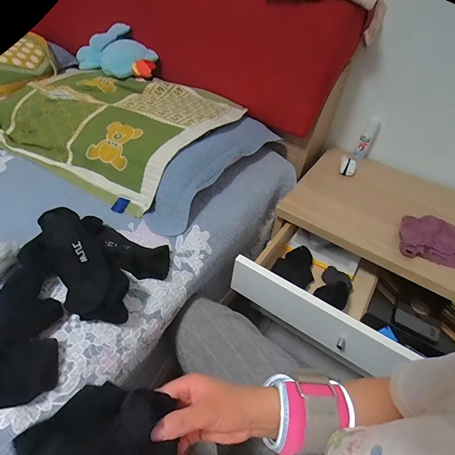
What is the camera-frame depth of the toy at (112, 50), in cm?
89.4
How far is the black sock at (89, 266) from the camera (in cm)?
49.3
